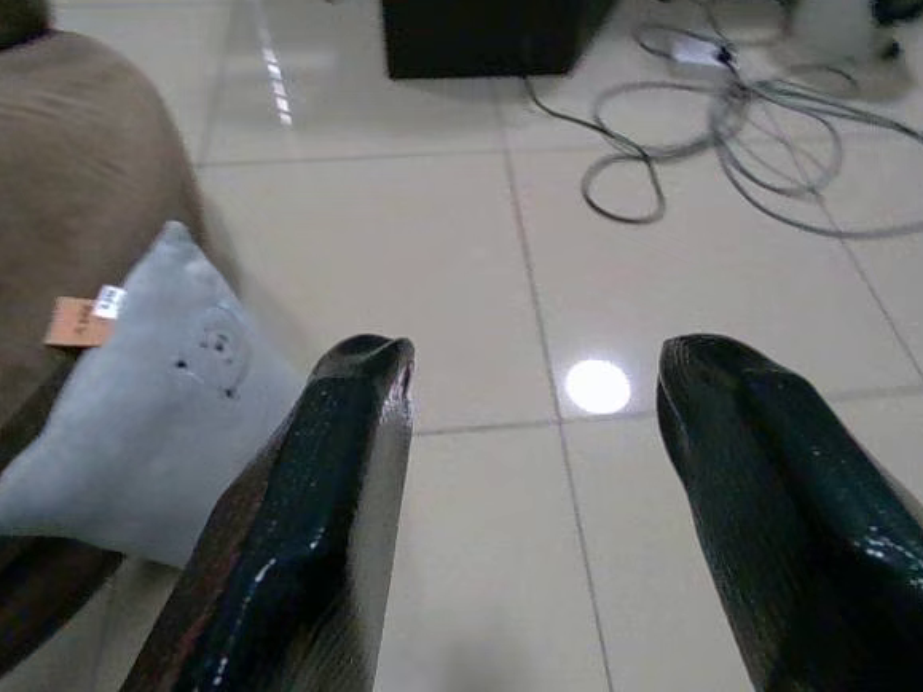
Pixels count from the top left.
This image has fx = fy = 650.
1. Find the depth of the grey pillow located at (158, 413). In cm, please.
Roughly 53 cm.
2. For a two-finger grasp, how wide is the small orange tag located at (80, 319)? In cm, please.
Best guess: 5 cm.
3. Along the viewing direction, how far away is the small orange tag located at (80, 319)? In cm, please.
Around 54 cm.
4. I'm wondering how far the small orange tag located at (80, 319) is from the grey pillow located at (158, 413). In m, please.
My estimate is 0.11 m.
